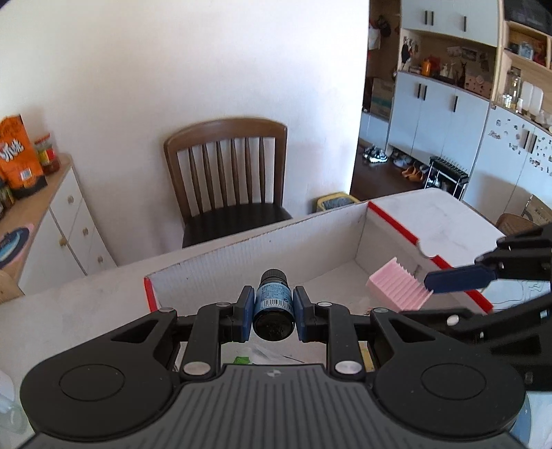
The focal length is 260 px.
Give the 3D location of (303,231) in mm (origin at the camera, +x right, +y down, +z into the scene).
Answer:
(34, 1, 290)

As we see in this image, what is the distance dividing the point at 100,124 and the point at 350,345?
976 millimetres

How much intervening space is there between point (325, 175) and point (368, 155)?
1.462 m

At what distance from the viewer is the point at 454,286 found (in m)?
0.151

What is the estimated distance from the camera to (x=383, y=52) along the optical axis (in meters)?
2.141

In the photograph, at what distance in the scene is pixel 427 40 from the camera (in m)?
1.695

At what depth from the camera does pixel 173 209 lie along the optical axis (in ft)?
3.405

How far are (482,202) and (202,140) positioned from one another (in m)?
2.123

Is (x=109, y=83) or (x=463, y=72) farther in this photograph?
(x=463, y=72)

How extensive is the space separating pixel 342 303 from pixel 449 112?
86.44 inches

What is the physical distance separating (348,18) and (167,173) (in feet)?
3.383

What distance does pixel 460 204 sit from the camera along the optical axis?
520 mm

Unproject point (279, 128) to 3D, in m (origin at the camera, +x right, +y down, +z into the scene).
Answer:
(0.025, -0.372, 0.891)

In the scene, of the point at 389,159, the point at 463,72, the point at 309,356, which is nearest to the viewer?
the point at 309,356

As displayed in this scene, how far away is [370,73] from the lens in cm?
236.6

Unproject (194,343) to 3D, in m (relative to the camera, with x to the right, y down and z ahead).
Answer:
(-0.024, 0.035, 0.072)

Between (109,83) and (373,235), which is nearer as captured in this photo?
(373,235)

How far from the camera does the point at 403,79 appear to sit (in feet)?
6.305

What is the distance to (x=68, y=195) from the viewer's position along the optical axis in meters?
0.645

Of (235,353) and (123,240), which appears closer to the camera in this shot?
(235,353)

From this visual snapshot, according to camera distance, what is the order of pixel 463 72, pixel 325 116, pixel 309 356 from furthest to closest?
pixel 463 72 → pixel 325 116 → pixel 309 356

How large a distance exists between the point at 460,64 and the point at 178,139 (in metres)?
2.469

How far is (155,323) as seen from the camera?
8.4 cm
